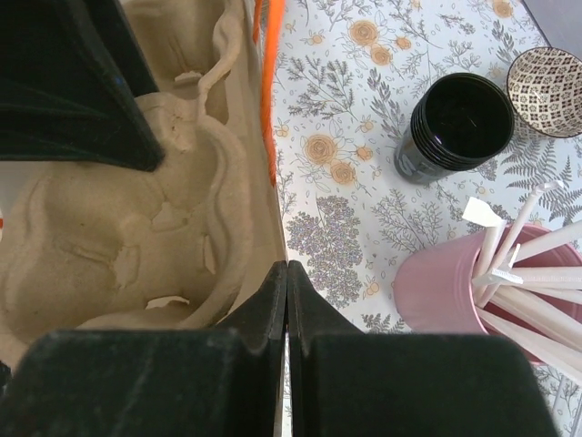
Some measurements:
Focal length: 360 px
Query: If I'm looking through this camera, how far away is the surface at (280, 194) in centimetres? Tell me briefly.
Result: Close to 43.0 cm.
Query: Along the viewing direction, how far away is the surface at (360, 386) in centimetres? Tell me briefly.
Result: I'd say 3.1 cm.
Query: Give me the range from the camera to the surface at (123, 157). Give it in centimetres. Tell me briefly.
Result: Depth: 15.0 cm.
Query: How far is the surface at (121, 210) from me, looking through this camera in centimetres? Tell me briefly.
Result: Roughly 17.5 cm from the viewpoint.
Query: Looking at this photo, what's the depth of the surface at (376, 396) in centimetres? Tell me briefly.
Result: Around 3.1 cm.
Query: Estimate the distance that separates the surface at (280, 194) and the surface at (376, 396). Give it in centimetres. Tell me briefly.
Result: It comes to 40.3 cm.
